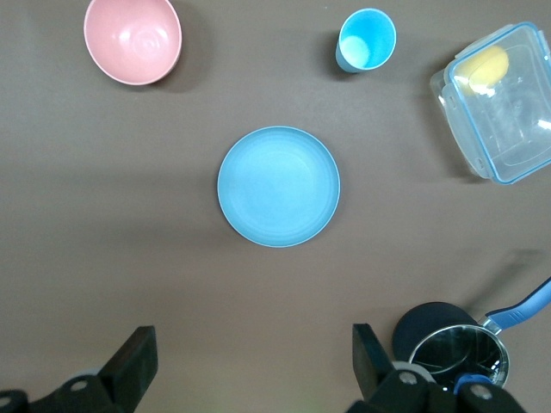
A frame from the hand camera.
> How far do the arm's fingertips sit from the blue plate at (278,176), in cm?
41.0 centimeters.
